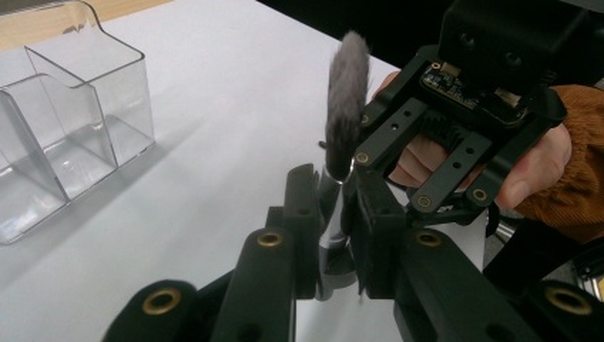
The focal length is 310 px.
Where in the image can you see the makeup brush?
(346, 107)

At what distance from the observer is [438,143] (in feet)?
0.510

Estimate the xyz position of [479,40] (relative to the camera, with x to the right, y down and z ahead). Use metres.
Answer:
(0.078, -0.058, 0.135)

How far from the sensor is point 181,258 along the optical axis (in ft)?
0.708

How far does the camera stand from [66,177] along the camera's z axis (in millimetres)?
206

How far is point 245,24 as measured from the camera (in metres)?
0.457

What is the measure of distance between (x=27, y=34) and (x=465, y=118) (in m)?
0.260

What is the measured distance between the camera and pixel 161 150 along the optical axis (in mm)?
271

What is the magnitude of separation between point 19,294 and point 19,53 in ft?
0.483

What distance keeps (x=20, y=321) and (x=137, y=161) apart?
0.418 ft

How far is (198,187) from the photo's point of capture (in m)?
0.257

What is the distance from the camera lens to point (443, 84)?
0.143 m

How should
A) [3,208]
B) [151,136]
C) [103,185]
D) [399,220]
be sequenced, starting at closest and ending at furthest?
[399,220] → [3,208] → [103,185] → [151,136]

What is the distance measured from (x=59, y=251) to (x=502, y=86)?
26.9 centimetres

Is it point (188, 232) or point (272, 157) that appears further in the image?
point (272, 157)

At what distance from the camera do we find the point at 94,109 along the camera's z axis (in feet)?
0.645

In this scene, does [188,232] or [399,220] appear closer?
[399,220]

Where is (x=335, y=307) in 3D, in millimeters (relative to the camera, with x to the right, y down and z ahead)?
(24, 97, 220)
